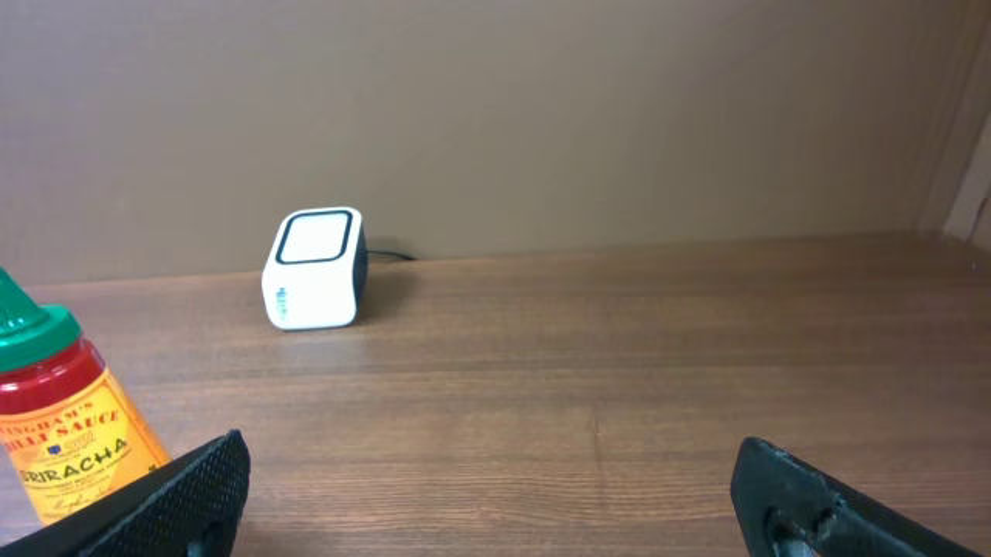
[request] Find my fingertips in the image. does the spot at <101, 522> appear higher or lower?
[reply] The spot at <101, 522> is lower in the image.
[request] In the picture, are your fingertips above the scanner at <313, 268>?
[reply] No.
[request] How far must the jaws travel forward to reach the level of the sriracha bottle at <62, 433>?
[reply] That'd be 10.4 centimetres.
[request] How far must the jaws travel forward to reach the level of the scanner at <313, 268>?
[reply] That'd be 37.7 centimetres.
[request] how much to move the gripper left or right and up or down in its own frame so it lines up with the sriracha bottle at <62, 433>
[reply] The in-plane displacement from the gripper axis to the sriracha bottle at <62, 433> amounts to 19.7 centimetres to the left and 8.9 centimetres down.
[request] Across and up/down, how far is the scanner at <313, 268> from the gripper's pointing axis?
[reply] Aligning the claw with the scanner at <313, 268> in the end effector's frame takes 17.6 centimetres to the left and 12.5 centimetres down.
